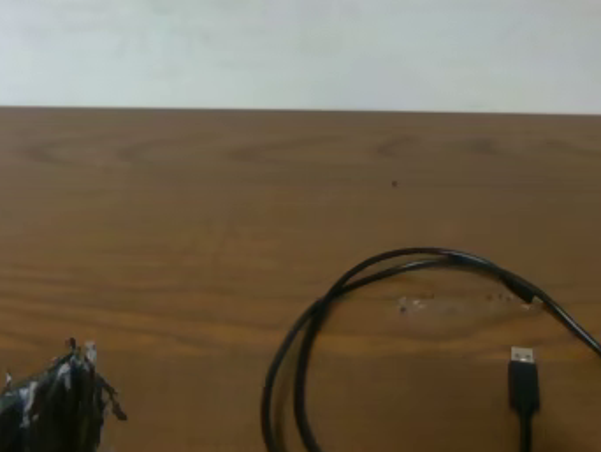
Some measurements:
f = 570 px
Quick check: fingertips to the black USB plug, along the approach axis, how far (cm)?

about 16.9 cm

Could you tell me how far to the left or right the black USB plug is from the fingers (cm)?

right by 8.1 cm

